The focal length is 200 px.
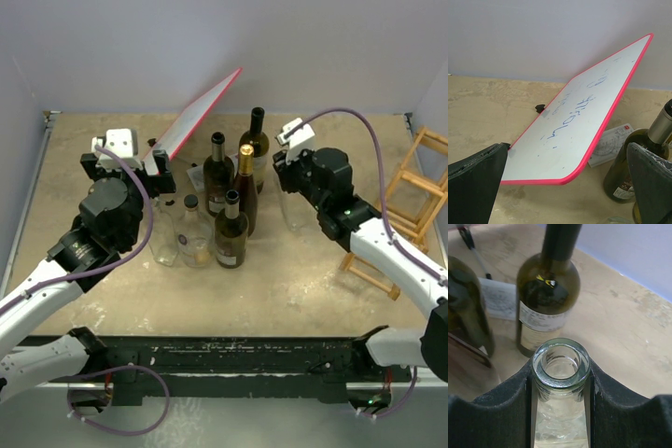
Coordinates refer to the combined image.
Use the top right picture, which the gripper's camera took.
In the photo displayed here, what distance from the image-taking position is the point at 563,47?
1.926 ft

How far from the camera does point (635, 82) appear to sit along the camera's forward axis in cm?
67.2

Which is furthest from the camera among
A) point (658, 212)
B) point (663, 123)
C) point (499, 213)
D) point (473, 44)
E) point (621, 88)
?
point (473, 44)

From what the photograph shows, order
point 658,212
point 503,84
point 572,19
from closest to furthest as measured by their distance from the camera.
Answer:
point 658,212 → point 572,19 → point 503,84

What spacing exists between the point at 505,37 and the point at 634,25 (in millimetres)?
355

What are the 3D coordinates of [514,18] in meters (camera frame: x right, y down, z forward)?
(-0.116, -0.244, 0.531)

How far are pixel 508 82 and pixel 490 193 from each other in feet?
1.904

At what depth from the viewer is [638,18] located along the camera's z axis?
50.7 centimetres

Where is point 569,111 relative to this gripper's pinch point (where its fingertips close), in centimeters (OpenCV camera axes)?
(1.4, -2.8, 24.3)

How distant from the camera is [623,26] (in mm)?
526

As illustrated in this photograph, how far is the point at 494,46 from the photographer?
1.969 feet

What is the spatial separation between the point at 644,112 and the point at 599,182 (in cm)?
28.4

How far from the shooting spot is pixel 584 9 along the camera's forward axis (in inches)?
19.74

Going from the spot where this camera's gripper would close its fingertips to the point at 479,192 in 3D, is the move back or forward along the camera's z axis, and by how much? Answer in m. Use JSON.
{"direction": "back", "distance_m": 0.037}

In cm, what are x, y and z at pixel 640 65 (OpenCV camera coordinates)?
(25.8, -14.8, 61.9)

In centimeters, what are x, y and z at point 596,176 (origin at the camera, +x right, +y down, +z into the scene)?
(8.7, 15.5, 47.4)

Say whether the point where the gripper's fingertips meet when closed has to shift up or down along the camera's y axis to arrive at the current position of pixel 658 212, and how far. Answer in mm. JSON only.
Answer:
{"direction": "down", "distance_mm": 20}

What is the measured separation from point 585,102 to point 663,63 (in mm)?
398

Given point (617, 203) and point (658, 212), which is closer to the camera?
point (658, 212)

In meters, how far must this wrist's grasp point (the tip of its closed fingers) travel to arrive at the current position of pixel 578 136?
0.120

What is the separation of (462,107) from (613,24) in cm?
47.9

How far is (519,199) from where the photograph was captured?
437 mm

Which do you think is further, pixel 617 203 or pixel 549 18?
pixel 549 18

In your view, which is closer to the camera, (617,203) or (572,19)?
(617,203)

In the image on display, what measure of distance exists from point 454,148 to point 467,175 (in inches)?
18.35

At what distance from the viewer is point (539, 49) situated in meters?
0.598

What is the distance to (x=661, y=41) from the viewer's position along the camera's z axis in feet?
1.808
